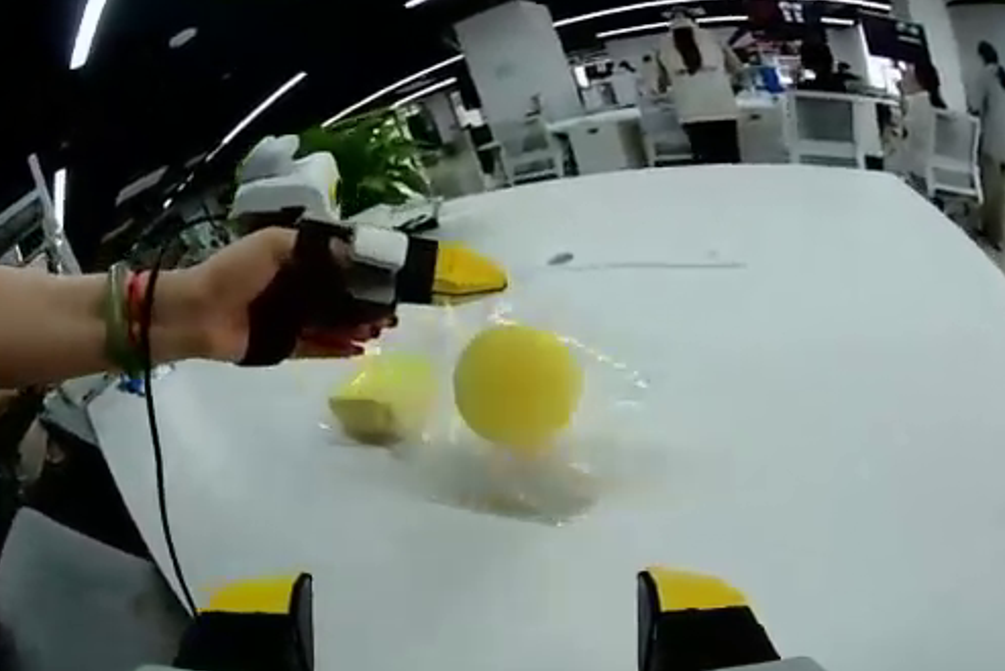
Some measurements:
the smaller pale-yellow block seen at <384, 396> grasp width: 10.4 centimetres.
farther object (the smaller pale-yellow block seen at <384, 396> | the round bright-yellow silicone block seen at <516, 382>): The smaller pale-yellow block.
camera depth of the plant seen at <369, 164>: 73.6 centimetres.
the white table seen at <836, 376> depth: 24.9 centimetres.
